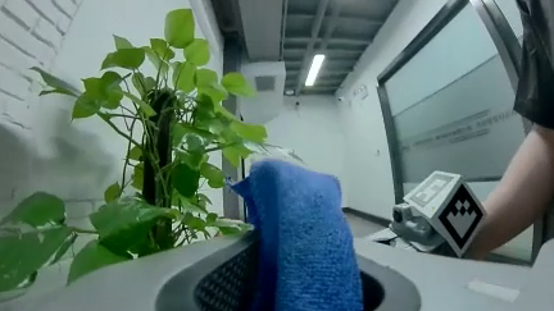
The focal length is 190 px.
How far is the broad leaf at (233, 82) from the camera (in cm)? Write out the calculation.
Real size ≈ 13.8 cm
Edge pixels: (223, 76), (253, 95)
Apparent size = √((253 - 223)² + (95 - 76)²) = 36 px
Distance = focal length × real size / apparent size = 190 × 13.8 / 36 = 72.8 cm
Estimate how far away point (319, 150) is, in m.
4.664
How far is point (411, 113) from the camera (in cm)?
254.4
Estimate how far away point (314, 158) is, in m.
4.609
